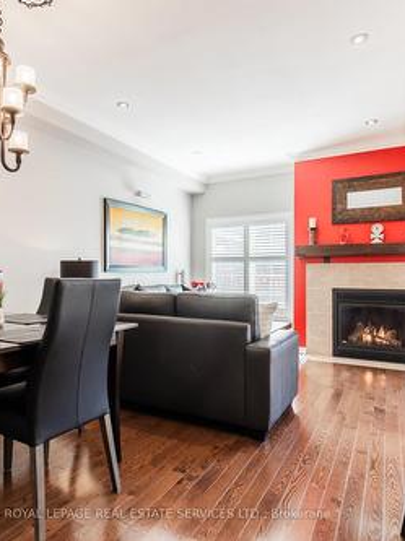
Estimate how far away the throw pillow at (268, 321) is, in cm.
277.3
